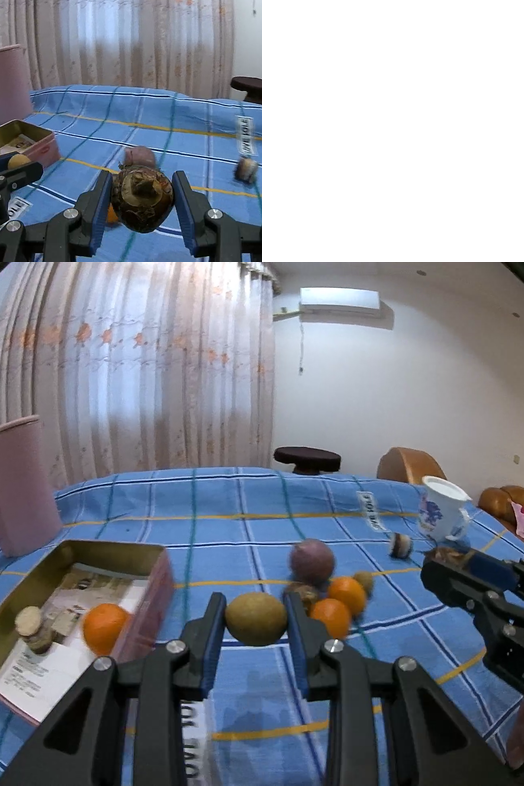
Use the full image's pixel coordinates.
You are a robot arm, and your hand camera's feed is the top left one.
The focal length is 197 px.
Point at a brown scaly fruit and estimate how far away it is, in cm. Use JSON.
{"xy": [142, 202], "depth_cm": 10.1}
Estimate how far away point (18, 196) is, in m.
0.226
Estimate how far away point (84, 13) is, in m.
1.084
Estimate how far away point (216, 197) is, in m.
0.230
